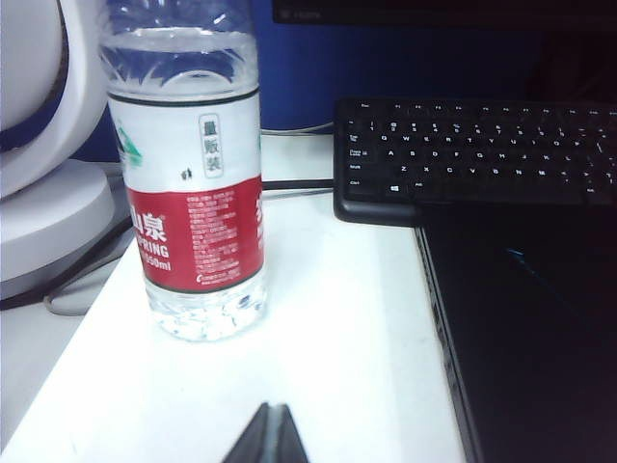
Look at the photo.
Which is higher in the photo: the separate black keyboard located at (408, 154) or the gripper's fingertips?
the separate black keyboard located at (408, 154)
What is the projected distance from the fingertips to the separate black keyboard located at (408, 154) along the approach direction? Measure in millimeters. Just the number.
294
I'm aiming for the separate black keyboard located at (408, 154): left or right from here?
right
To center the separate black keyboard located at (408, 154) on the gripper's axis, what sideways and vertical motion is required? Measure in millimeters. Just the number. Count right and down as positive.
(84, 43)
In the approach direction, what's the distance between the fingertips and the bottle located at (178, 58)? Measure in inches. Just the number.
4.2
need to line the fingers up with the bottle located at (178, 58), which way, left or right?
left
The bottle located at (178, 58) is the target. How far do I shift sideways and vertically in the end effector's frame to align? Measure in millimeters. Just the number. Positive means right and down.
(-42, -57)
